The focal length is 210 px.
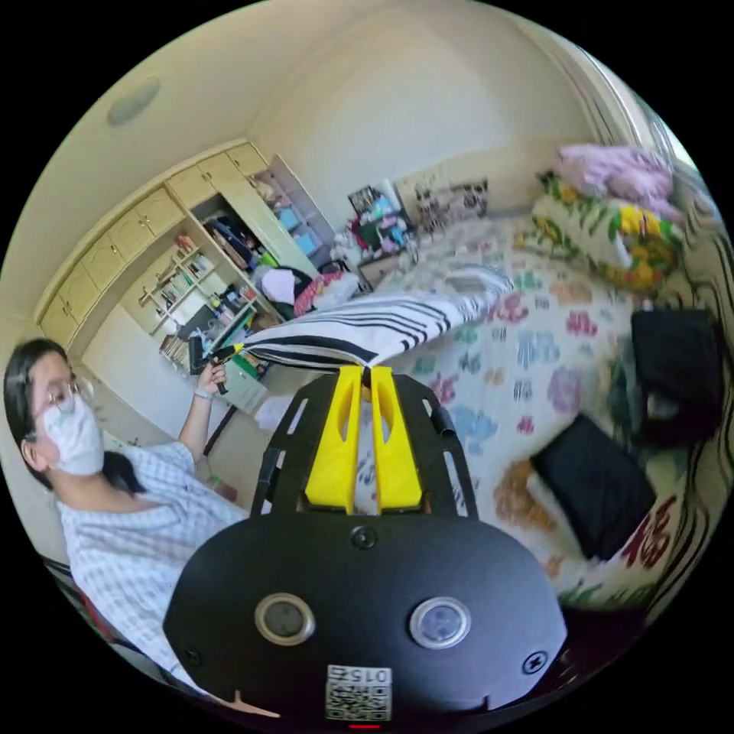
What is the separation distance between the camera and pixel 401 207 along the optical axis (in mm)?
2066

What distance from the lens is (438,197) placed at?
1631mm

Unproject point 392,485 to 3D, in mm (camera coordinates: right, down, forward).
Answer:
(7, 35, 62)

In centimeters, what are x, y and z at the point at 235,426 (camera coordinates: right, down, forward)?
(-190.7, 75.3, 266.2)

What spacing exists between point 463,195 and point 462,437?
2120 mm

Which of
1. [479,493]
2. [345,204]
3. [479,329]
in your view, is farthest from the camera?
[345,204]

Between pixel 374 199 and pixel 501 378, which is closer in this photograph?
pixel 501 378

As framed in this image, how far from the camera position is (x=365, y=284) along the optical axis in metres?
2.66

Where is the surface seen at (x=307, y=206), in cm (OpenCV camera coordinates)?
(-97.1, -264.7, 273.1)

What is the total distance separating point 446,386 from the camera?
0.77 meters

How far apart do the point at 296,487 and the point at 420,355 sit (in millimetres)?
932

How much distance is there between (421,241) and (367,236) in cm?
85.7

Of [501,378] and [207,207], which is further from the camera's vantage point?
[207,207]

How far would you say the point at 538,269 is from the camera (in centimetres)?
88.3

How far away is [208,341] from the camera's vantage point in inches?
94.05

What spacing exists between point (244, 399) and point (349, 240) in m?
2.47

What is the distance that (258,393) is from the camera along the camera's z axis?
8.921 feet

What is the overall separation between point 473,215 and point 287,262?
246.5 centimetres

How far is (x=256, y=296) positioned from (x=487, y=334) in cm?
285.6

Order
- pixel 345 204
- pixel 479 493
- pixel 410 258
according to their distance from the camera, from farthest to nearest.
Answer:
pixel 345 204 > pixel 410 258 > pixel 479 493

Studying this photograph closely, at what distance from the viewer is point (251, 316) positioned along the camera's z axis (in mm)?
2725

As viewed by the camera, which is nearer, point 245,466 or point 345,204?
point 245,466

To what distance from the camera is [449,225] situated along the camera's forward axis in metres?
1.67
